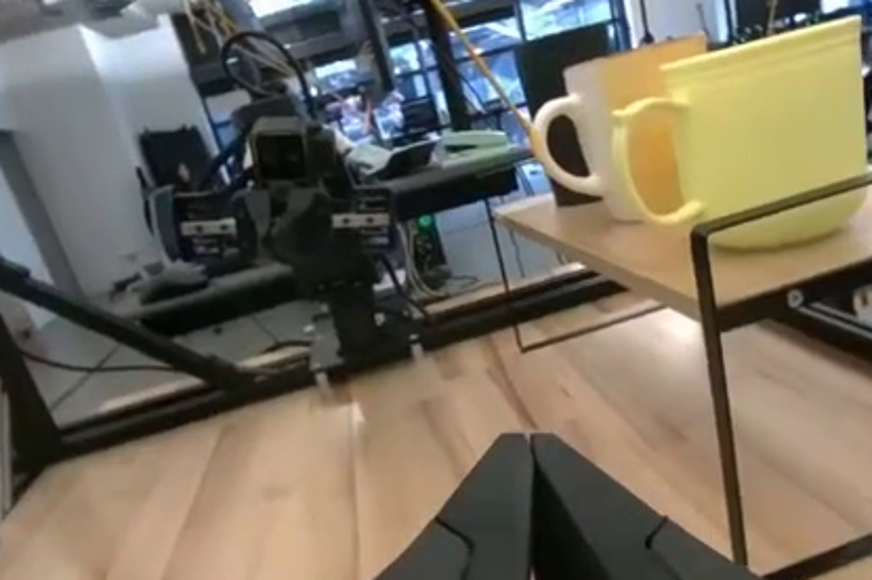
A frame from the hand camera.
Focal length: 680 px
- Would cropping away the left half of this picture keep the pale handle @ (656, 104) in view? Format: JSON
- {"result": "yes"}
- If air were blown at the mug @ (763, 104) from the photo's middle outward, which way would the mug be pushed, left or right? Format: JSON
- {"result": "right"}
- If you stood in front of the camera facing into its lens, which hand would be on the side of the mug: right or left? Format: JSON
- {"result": "left"}
